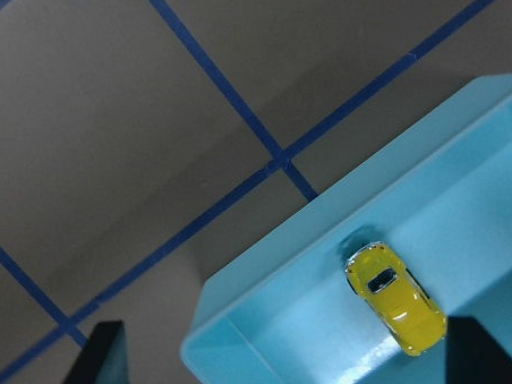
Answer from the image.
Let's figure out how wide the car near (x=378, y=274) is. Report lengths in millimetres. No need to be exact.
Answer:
roughly 43 millimetres
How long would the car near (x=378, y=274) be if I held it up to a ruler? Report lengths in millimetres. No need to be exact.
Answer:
roughly 103 millimetres
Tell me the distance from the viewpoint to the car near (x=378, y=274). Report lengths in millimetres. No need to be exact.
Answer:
roughly 426 millimetres
